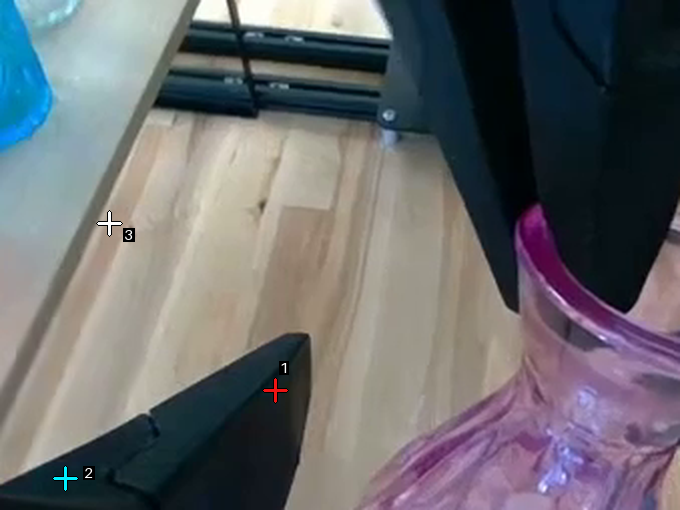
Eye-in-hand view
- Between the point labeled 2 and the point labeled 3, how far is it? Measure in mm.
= 431
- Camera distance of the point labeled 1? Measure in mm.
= 89
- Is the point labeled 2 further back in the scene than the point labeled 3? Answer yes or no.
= no
